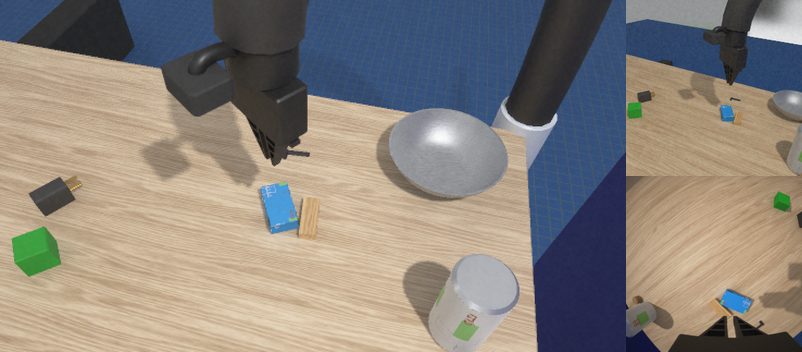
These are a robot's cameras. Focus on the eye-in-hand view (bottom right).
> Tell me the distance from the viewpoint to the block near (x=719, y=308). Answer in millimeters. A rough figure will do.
~268 mm
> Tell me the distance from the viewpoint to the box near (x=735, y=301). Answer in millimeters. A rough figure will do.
~256 mm
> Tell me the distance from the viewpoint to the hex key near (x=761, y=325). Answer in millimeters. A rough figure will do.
~262 mm
